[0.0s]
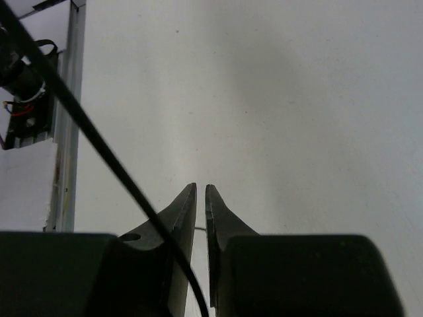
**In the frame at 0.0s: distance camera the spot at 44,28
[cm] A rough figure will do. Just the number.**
62

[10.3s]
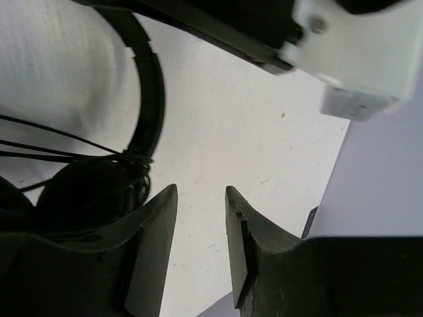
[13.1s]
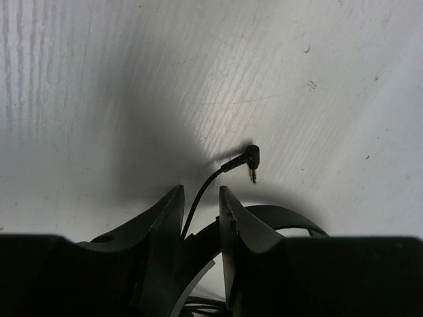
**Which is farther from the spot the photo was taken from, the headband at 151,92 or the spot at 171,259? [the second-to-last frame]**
spot at 171,259

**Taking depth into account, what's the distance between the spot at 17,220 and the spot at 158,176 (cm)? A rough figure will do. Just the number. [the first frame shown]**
24

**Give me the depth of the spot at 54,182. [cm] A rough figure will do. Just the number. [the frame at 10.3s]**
16

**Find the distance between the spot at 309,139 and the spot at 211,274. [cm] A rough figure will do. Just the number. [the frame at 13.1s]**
13

